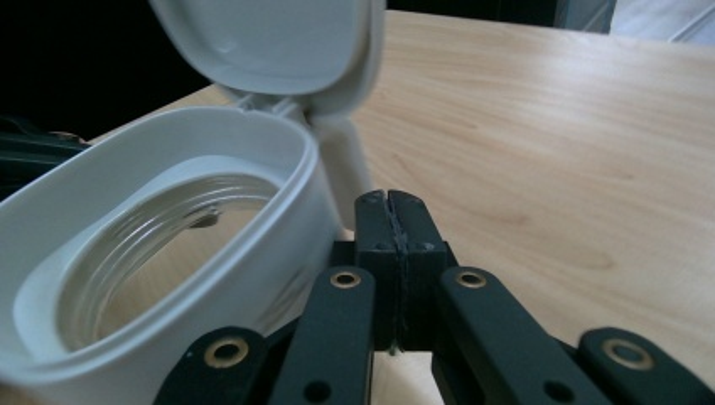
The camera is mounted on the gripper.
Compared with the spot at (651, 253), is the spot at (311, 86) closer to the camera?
yes

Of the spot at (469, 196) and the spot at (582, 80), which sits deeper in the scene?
the spot at (582, 80)

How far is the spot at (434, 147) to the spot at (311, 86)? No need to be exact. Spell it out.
sixteen centimetres

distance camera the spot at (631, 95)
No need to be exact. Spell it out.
twenty-five centimetres

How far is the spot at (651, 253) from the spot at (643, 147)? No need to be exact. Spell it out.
eight centimetres

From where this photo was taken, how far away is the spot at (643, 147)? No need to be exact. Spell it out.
twenty-one centimetres

